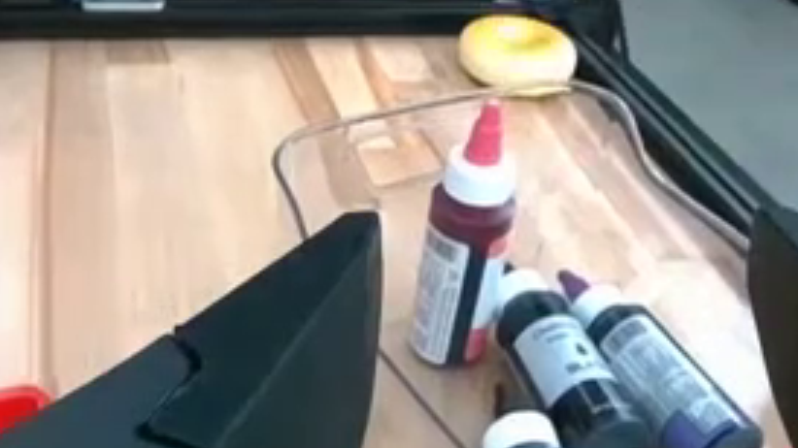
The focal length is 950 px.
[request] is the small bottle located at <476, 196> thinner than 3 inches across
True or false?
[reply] true
